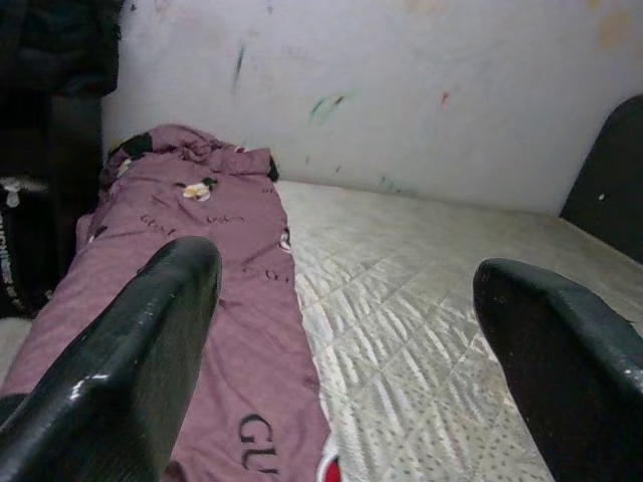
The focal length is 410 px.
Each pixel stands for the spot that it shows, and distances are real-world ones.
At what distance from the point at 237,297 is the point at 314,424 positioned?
0.932 ft

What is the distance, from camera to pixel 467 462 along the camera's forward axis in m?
0.551

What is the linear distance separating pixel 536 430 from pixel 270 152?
140.0 centimetres

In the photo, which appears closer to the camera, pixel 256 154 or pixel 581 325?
pixel 581 325

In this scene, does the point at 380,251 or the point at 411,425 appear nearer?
the point at 411,425

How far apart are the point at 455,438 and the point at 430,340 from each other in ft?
0.705

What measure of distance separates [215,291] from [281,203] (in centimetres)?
115.2

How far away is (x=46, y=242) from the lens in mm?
1068

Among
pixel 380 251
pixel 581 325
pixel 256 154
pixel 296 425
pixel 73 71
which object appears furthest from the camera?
pixel 256 154

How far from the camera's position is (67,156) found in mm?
1031

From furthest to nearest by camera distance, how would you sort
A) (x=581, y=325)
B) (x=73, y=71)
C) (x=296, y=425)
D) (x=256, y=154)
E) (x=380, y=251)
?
1. (x=256, y=154)
2. (x=380, y=251)
3. (x=73, y=71)
4. (x=296, y=425)
5. (x=581, y=325)

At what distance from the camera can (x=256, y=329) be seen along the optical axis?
2.184 ft

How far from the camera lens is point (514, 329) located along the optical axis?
0.283 feet

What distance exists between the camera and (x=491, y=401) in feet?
2.188

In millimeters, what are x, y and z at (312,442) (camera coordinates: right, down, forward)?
(-14, 247, 494)

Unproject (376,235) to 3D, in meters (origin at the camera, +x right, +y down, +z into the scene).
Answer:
(0.150, -0.013, 1.174)

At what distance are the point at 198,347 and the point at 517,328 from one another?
2.69 inches

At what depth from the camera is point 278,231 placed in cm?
99.6

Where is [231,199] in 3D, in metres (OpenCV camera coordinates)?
(-0.249, -0.110, 1.098)

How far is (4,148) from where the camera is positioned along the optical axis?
0.913 meters

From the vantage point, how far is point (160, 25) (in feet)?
3.871

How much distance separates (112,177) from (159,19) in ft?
1.577
